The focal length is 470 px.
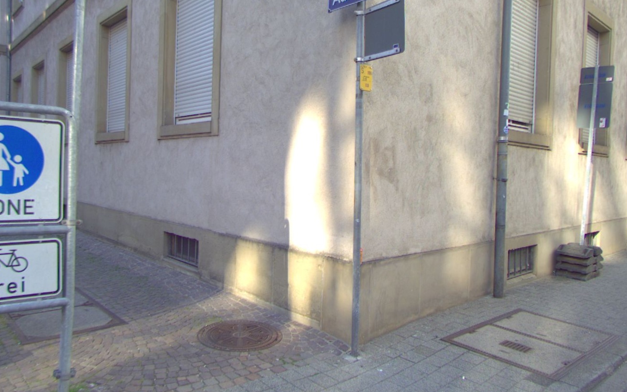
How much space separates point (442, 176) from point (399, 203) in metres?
0.78

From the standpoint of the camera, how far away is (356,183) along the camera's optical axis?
4019mm

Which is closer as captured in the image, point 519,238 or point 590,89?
point 519,238

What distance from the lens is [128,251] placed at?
24.9ft

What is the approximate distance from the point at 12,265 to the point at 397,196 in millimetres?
5756

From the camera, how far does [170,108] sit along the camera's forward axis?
22.3ft

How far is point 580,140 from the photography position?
26.2ft

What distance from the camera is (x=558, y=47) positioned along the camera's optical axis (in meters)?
7.19

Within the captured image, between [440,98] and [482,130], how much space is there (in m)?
0.97

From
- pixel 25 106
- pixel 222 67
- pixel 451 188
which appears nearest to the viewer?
pixel 451 188

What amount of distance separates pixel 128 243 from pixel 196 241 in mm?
2081

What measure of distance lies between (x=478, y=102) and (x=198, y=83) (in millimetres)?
3566

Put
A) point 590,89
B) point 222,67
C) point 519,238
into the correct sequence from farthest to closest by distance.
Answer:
1. point 590,89
2. point 519,238
3. point 222,67

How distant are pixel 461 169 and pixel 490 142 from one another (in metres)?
0.72

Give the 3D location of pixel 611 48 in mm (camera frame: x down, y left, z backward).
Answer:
(-2582, -5336, -9117)

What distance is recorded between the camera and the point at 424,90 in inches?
188

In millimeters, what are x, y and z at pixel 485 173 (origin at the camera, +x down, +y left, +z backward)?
(-258, -1965, -5724)

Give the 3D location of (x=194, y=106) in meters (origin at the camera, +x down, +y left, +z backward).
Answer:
(-1.21, 1.67, -6.48)

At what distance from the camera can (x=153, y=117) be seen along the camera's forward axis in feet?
23.0

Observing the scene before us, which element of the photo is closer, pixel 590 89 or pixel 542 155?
pixel 542 155

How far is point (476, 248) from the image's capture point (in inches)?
222

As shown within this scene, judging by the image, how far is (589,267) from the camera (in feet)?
23.6
